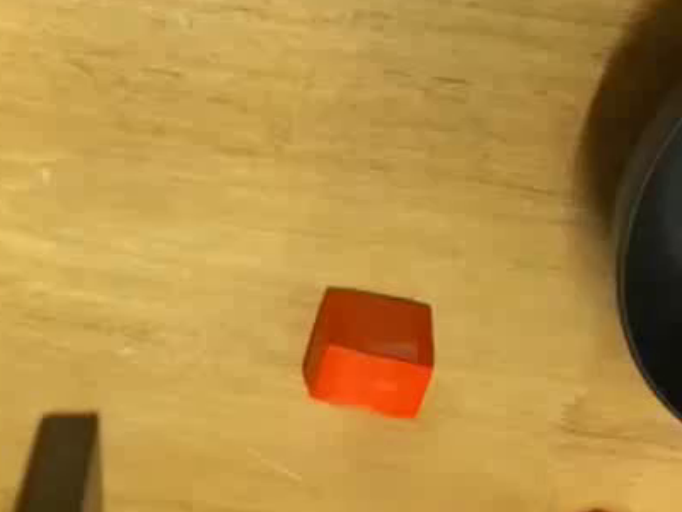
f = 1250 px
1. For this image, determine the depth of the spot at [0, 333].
About 463 millimetres
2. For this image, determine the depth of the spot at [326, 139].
About 441 millimetres
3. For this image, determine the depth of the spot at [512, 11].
About 428 millimetres
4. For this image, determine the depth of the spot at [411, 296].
About 472 millimetres
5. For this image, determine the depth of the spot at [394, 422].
About 495 millimetres
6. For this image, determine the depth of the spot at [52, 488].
About 130 millimetres
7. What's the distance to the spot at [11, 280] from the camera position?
About 454 millimetres
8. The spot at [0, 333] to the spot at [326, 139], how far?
About 143 millimetres
